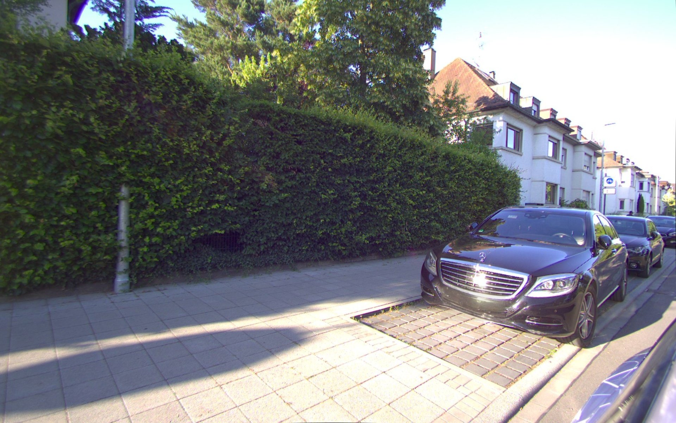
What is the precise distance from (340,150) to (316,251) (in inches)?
78.4

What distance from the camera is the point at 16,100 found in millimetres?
3751

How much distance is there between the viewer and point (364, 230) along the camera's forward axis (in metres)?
7.64

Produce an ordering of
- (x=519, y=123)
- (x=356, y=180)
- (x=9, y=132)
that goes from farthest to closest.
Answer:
(x=519, y=123) → (x=356, y=180) → (x=9, y=132)

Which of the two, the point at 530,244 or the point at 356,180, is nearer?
the point at 530,244

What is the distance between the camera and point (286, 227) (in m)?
6.46

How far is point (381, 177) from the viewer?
25.2 feet

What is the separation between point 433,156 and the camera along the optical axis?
30.4ft

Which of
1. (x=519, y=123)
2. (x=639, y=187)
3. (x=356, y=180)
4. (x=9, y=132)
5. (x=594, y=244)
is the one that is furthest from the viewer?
(x=639, y=187)

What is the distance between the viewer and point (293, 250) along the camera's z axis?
6675 millimetres

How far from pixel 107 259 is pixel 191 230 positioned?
43.8 inches

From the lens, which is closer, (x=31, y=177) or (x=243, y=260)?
(x=31, y=177)

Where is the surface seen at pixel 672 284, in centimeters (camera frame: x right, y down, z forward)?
(737, 162, 761)

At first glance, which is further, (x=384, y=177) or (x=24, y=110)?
(x=384, y=177)

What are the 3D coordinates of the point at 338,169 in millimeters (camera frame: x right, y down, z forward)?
(98, -732, 6935)

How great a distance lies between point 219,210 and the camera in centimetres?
548

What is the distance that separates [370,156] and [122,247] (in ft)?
15.6

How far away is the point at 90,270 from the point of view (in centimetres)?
449

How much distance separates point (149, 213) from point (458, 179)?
26.3 ft

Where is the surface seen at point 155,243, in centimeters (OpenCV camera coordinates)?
(-252, 49, 495)

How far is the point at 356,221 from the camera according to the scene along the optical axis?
752 centimetres

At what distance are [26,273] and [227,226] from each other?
8.07ft

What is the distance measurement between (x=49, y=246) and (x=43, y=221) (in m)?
0.32
